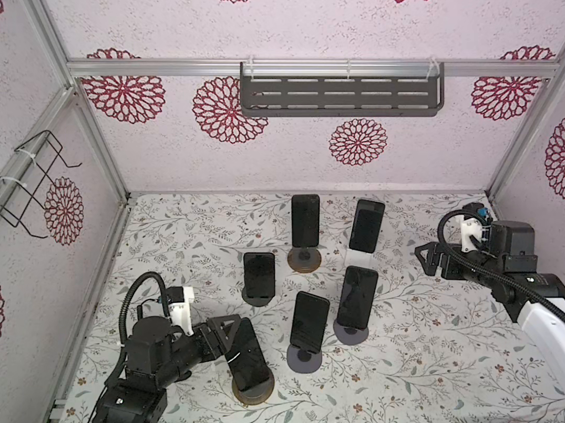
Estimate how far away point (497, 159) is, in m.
1.197
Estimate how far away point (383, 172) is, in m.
1.237
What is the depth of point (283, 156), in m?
1.188
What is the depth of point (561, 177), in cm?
98.8
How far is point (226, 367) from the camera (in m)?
0.892
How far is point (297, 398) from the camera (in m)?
0.849
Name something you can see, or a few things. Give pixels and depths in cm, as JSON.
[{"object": "grey round right stand", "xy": [348, 335], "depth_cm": 93.7}, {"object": "back wooden base stand", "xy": [302, 260], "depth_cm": 107.4}, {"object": "back left black phone", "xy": [305, 213], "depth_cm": 97.6}, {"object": "dark left phone stand", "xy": [253, 296], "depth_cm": 96.1}]
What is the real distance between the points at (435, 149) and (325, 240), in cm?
43.1
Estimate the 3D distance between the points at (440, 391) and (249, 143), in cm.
80.9
